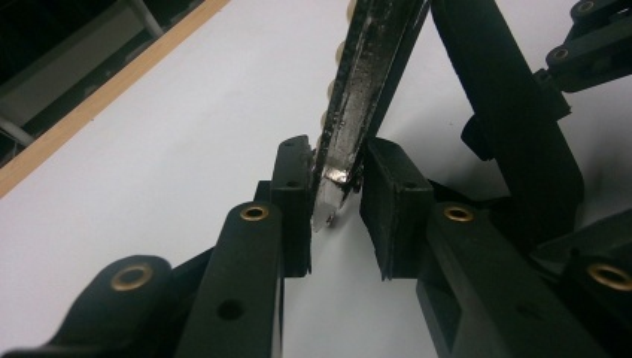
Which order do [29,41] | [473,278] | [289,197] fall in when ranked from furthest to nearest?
[29,41] > [289,197] > [473,278]

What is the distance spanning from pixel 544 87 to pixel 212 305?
148mm

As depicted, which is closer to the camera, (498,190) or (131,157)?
(498,190)

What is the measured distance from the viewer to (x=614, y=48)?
4.57 inches

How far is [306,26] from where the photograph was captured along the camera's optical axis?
0.33 meters

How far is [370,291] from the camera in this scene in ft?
0.51

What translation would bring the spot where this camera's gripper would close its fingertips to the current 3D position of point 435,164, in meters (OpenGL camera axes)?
(0.065, 0.004, -0.081)

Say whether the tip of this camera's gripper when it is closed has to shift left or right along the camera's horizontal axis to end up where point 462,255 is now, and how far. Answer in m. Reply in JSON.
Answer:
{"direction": "right", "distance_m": 0.024}

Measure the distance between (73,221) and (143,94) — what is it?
0.490 ft

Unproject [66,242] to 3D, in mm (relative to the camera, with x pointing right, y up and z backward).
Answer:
(-177, -45, -228)

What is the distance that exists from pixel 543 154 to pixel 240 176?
171 mm

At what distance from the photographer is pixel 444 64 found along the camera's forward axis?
0.24 m

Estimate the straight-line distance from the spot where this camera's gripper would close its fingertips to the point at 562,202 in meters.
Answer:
0.09

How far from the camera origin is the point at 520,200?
0.360 ft

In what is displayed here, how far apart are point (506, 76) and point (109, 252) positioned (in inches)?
9.39

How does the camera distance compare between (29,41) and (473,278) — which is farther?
(29,41)

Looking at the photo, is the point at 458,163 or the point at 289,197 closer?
the point at 289,197

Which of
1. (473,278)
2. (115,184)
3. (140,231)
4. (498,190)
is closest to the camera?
(473,278)

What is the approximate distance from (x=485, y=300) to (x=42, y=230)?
0.992 feet

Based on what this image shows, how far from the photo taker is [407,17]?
77mm

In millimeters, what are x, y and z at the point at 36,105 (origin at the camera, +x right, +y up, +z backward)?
(-1235, 327, -1418)

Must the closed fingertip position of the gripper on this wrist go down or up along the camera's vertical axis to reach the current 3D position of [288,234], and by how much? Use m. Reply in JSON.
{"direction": "down", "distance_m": 0.019}

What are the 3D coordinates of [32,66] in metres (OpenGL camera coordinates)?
(-1.283, 0.510, -1.451)

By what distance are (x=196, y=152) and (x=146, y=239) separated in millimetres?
75

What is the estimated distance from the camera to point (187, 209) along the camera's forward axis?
21.7cm

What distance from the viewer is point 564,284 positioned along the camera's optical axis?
6.1 cm

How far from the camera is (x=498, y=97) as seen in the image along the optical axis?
103 millimetres
